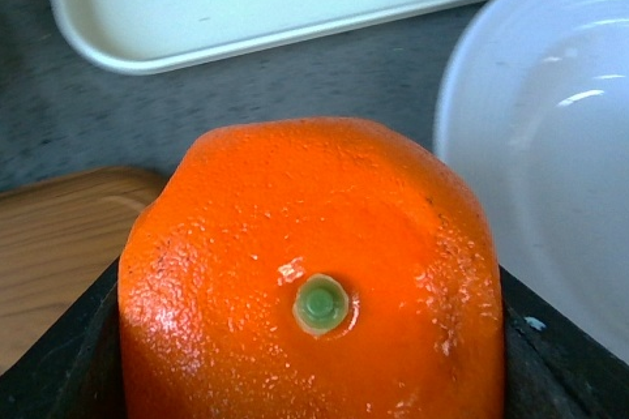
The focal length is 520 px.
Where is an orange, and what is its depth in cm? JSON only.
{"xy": [282, 221], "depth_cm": 7.6}
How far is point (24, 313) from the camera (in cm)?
16.8
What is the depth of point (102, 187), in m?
0.187
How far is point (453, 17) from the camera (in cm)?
25.0
